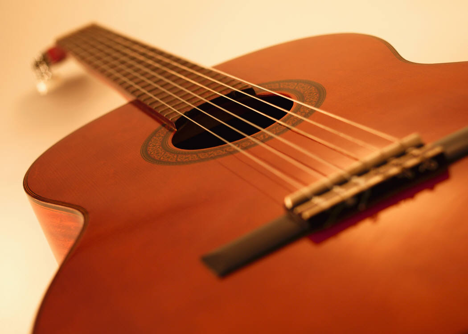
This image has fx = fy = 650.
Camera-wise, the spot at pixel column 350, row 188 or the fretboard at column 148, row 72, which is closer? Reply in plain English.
The spot at pixel column 350, row 188 and the fretboard at column 148, row 72 differ in depth, and the closer of them is the spot at pixel column 350, row 188.
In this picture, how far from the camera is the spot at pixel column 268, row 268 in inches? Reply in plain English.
The camera sees the spot at pixel column 268, row 268 at a depth of 19.1 inches.
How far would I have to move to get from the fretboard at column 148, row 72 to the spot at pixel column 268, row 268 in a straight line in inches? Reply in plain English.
Measured point to point, the fretboard at column 148, row 72 and the spot at pixel column 268, row 268 are 16.9 inches apart.
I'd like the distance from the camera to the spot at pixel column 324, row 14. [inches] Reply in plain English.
The camera's distance to the spot at pixel column 324, row 14 comes out to 42.1 inches.
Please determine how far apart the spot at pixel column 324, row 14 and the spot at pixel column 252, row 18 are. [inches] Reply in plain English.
The distance of the spot at pixel column 324, row 14 from the spot at pixel column 252, row 18 is about 6.0 inches.
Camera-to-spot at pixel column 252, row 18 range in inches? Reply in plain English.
From the viewpoint of this photo, the spot at pixel column 252, row 18 is 46.0 inches away.
